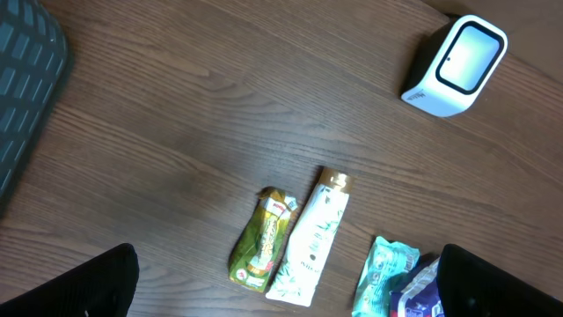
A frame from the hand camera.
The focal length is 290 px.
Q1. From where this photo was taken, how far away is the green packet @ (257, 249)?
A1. 0.380 metres

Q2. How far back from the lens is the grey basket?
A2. 0.287 metres

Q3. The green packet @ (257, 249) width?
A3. 0.056 metres

